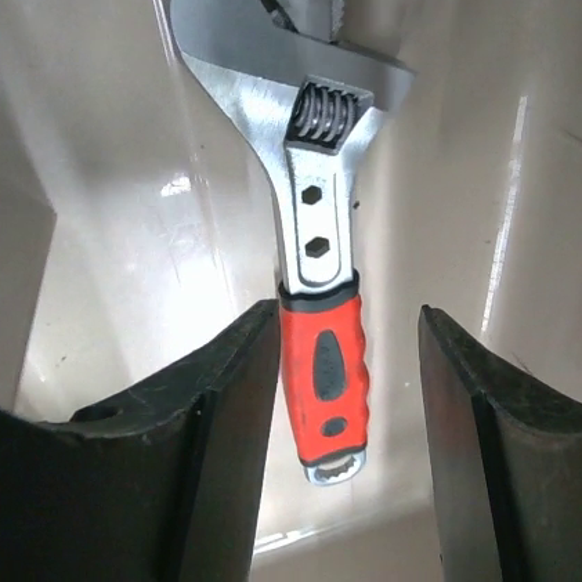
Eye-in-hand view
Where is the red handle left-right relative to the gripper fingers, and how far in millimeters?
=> 10 millimeters left
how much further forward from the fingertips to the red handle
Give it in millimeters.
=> 14 millimeters
